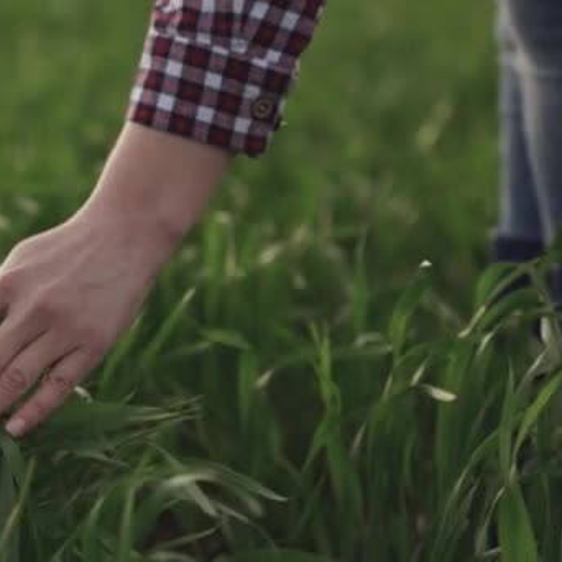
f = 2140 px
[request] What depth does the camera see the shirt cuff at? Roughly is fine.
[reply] 1.2 metres
